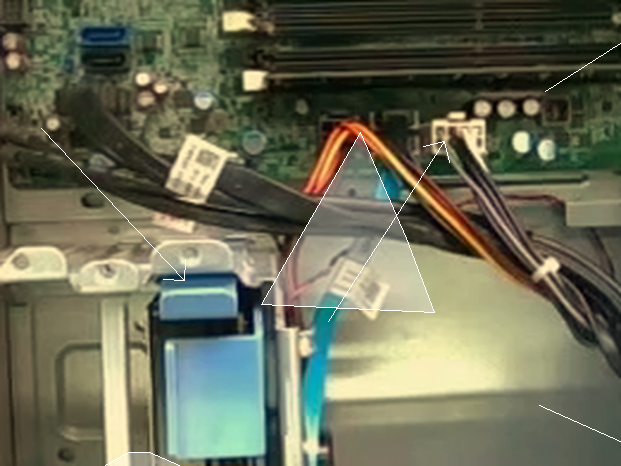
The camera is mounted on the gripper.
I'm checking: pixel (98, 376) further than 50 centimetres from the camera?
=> no
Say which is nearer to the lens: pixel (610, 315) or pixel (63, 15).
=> pixel (610, 315)
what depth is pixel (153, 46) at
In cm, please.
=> 33.7 centimetres
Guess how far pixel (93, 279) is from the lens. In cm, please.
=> 20.2 centimetres
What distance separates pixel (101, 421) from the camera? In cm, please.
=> 36.1 centimetres
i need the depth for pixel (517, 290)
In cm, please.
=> 37.0 centimetres
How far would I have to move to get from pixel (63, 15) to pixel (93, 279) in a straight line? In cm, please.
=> 16.5 centimetres
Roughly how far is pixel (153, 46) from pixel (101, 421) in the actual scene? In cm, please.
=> 14.3 centimetres
